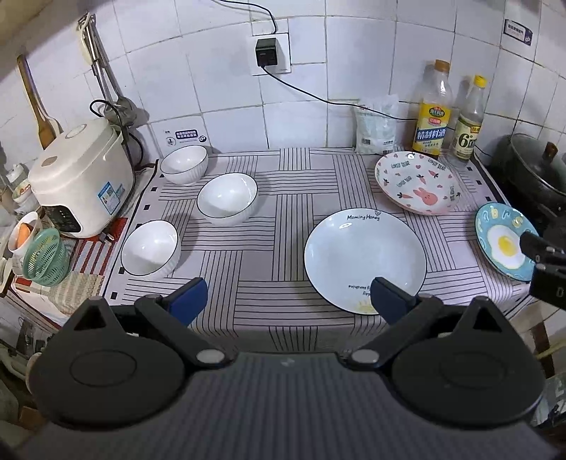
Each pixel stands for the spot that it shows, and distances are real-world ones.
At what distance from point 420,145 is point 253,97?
0.403 metres

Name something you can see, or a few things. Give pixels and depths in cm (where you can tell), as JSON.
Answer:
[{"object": "striped cloth", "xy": [276, 212], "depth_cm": 52.3}, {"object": "white plate", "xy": [364, 255], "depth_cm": 43.5}, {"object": "blue egg plate", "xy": [502, 241], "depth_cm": 41.2}, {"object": "green basket", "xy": [46, 257]}, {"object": "pink bunny plate", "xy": [417, 182], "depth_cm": 53.3}, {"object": "rice cooker", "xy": [81, 177], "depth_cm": 41.7}]

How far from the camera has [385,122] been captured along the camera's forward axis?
0.544 meters

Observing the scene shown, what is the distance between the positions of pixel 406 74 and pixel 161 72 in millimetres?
554

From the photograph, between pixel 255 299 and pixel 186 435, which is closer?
pixel 186 435

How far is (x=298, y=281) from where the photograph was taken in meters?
0.424

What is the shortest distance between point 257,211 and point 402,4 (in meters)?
0.534

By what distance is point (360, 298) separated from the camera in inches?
15.03

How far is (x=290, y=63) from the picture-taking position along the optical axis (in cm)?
49.2

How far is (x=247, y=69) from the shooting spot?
1.658 feet

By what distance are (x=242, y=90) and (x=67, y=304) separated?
62.0 centimetres

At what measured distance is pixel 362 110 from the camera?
54.1 centimetres

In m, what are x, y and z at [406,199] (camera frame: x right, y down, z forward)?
(0.249, -0.041, 0.505)

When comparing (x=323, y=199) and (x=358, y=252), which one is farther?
(x=323, y=199)

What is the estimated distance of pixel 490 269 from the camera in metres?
0.383

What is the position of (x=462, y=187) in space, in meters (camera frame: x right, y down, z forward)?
(0.424, -0.077, 0.528)

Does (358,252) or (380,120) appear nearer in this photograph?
(358,252)

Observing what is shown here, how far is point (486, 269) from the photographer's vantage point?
0.384 m
